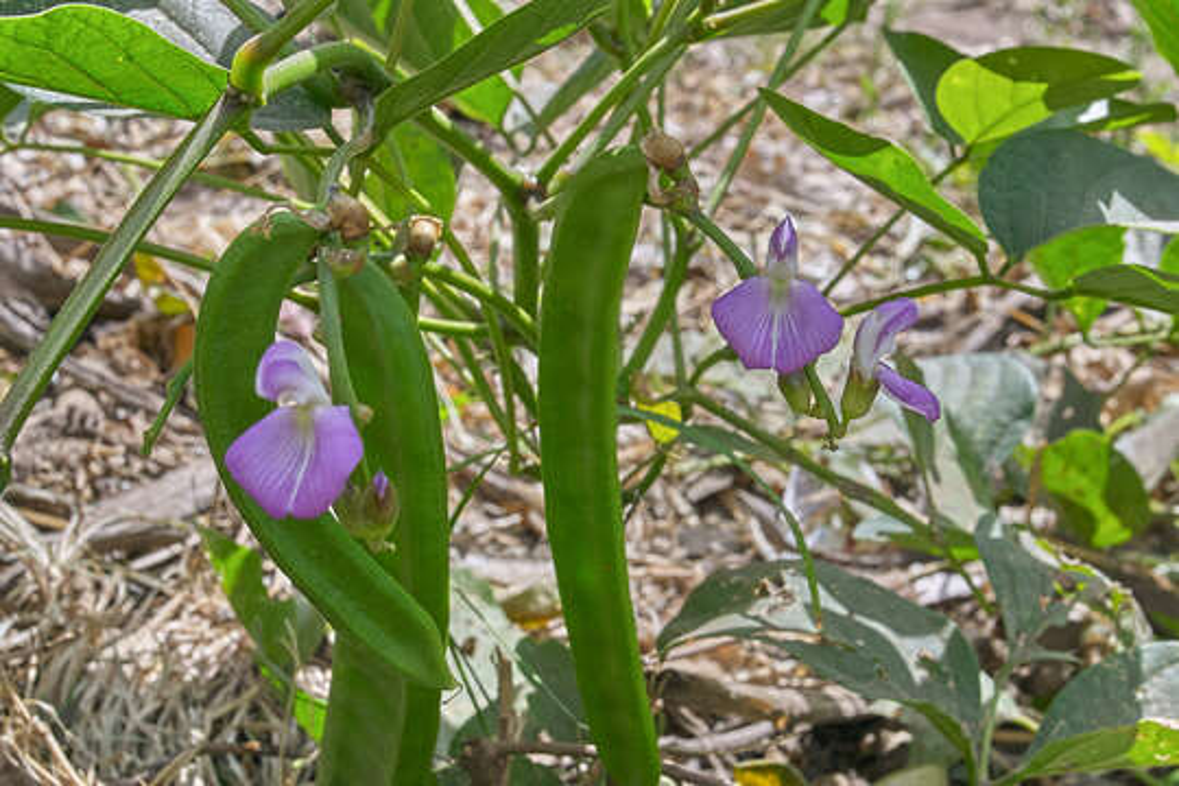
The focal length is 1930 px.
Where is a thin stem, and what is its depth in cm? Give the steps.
Location: (959, 287)
Edge pixels: (841, 311), (1070, 287)
Size in the image = √((1070 - 841)² + (311 - 287)²) = 230 px
Physical size ≈ 6.0 cm
Depth = focal length · physical size / size in the image = 1930 · 6.0 / 230 = 50.3 cm
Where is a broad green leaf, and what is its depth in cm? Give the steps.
Location: (848, 638)
Edge pixels: (699, 586), (979, 686)
Size in the image = √((979 - 699)² + (686 - 586)²) = 297 px
Physical size ≈ 8.0 cm
Depth = focal length · physical size / size in the image = 1930 · 8.0 / 297 = 52.0 cm
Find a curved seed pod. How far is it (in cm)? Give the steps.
Location: (239, 407)
Edge pixels: (221, 258), (418, 682)
Size in the image = √((418 - 221)² + (682 - 258)²) = 468 px
Physical size ≈ 9.0 cm
Depth = focal length · physical size / size in the image = 1930 · 9.0 / 468 = 37.1 cm
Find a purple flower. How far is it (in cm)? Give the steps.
Location: (295, 439)
Edge pixels: (289, 341), (298, 516)
Size in the image = √((298 - 289)² + (516 - 341)²) = 175 px
Physical size ≈ 3.2 cm
Depth = focal length · physical size / size in the image = 1930 · 3.2 / 175 = 35.3 cm
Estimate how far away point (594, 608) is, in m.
0.42
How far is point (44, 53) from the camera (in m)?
0.39
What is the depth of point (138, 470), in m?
0.70
